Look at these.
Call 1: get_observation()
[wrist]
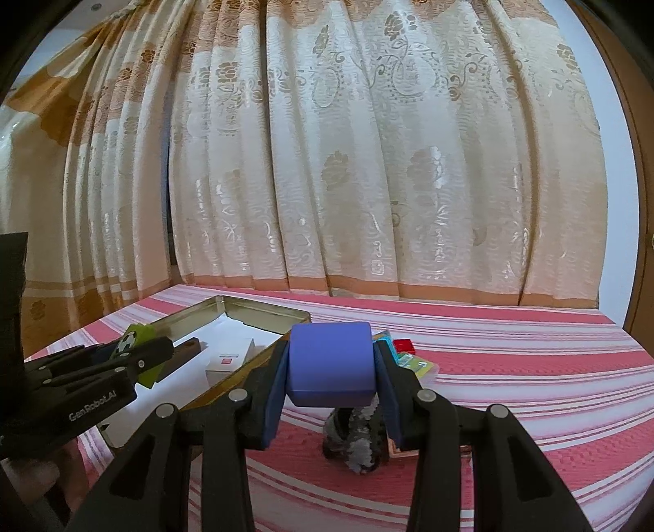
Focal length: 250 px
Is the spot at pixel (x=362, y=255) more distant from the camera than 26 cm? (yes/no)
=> Yes
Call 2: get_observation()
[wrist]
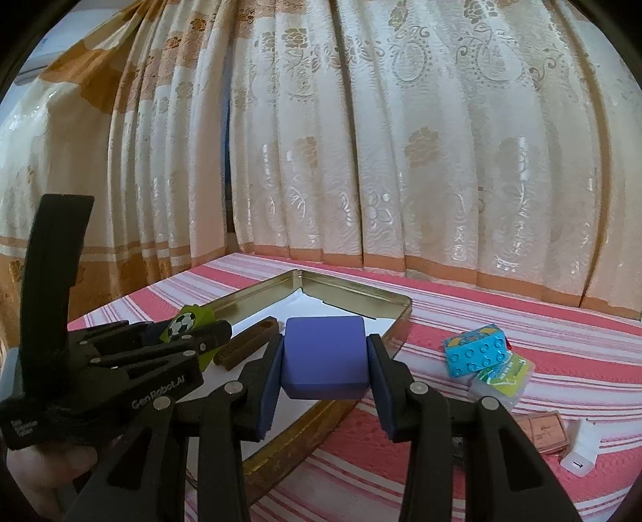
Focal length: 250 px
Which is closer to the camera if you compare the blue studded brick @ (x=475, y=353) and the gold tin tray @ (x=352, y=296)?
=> The blue studded brick, it seems.
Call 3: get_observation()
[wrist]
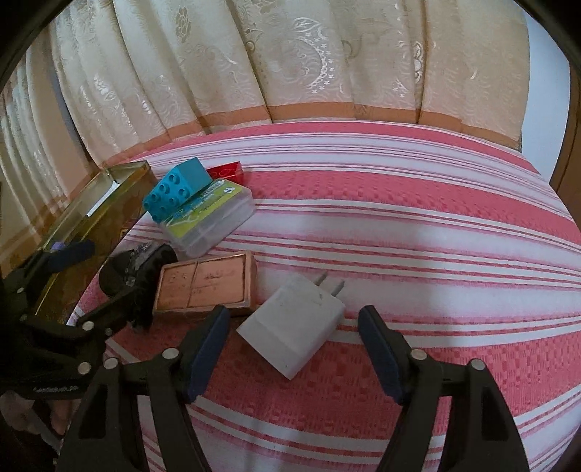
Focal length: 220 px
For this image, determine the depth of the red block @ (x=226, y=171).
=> About 21.9 cm.
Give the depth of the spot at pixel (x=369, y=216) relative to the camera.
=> The spot at pixel (x=369, y=216) sits about 17.2 cm away.
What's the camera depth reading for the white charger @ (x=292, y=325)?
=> The camera is 10.5 cm from the white charger @ (x=292, y=325).
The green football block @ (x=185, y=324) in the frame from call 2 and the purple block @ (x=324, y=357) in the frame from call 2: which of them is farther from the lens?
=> The green football block is further.
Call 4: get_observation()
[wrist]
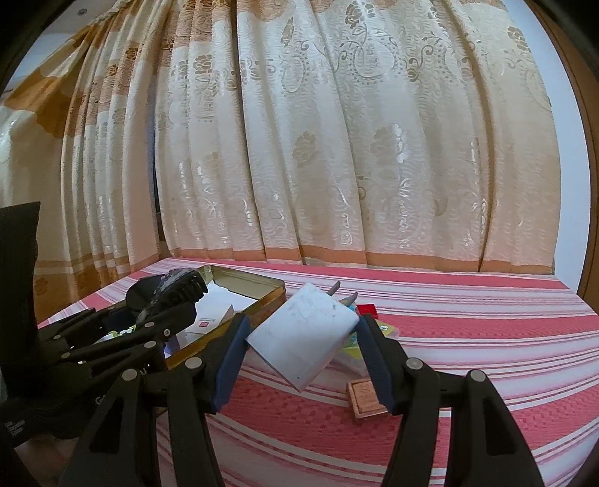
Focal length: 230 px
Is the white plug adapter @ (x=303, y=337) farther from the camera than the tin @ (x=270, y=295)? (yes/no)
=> No
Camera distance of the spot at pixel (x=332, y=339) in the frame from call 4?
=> It's 10.0 cm away.
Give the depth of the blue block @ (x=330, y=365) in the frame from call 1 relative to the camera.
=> About 10.4 cm from the camera.
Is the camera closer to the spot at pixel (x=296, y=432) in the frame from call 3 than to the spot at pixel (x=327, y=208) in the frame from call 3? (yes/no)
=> Yes
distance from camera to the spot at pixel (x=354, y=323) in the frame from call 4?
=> Close to 10.5 cm.
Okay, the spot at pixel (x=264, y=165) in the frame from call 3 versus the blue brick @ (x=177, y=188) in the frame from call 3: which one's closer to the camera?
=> Looks like the blue brick @ (x=177, y=188) in the frame from call 3.
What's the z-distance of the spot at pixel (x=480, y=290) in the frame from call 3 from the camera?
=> Its depth is about 11.3 cm.
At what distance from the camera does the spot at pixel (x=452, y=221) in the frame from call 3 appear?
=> 15.6 cm or so.
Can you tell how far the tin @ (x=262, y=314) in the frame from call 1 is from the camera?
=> The depth is 37.9 cm.
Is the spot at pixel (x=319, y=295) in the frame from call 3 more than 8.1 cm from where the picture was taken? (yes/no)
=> Yes
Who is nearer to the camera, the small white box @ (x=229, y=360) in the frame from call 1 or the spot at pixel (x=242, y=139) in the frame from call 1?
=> The small white box @ (x=229, y=360) in the frame from call 1 is nearer.
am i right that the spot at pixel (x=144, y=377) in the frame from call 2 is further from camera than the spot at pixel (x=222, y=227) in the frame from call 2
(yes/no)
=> No
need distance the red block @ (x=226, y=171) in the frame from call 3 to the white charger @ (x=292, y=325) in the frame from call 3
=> 18.0 cm or so.
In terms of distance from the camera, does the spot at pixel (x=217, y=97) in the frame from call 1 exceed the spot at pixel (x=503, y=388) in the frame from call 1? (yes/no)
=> Yes
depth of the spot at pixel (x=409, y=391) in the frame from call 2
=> 7.2 cm from the camera.
